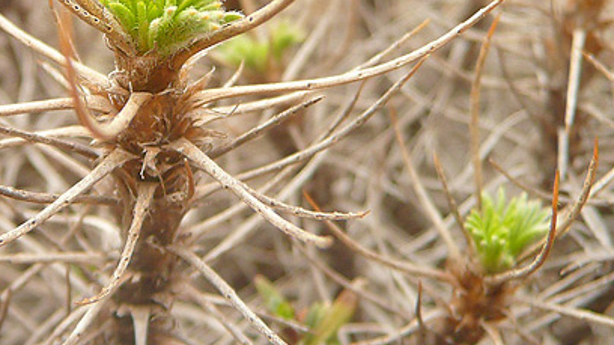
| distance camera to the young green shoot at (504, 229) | 14.4cm |
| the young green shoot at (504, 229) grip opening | 1.1cm |
